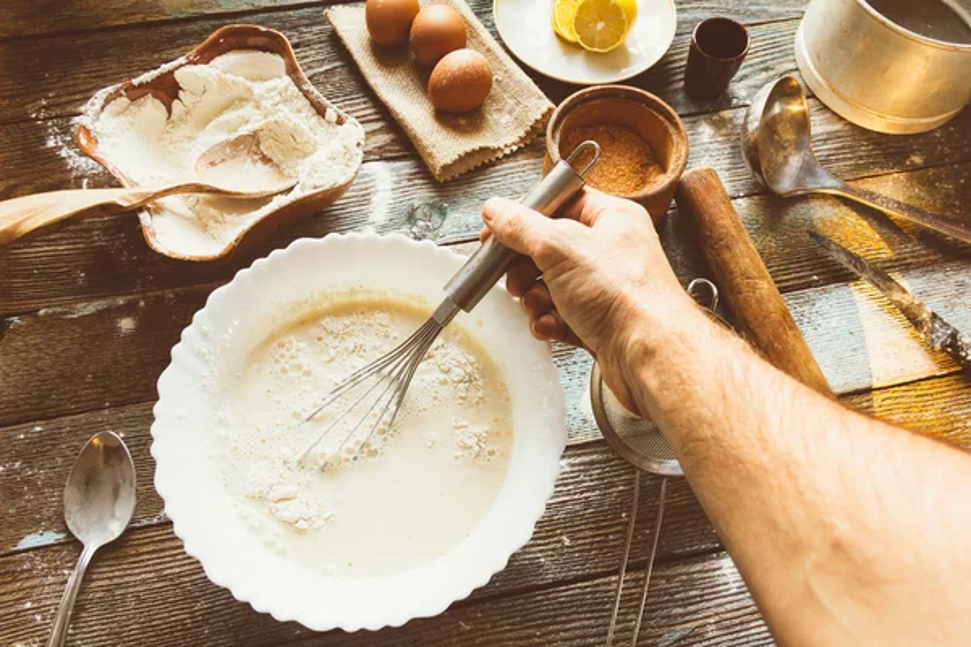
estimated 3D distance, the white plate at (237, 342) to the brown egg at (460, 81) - 9.4 inches
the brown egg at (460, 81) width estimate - 1.8 inches
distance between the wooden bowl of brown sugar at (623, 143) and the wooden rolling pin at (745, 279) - 4.9 inches
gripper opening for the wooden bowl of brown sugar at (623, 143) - 3.6 inches
